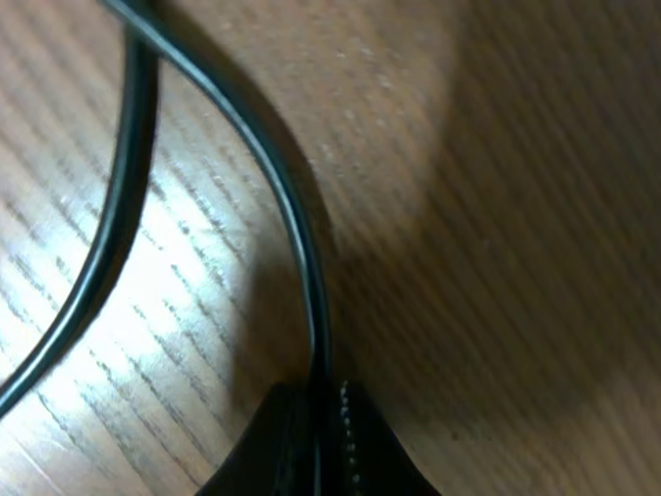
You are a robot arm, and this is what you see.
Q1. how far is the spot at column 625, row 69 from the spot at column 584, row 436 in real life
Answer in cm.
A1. 7.6 cm

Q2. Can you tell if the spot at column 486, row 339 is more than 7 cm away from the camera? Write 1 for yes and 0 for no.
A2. 1

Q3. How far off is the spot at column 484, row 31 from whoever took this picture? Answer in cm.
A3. 8.0 cm

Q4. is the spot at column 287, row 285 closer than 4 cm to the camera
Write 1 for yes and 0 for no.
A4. 0

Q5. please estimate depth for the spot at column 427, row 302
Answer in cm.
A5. 9.1 cm

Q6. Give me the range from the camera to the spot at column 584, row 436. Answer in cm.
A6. 9.9 cm

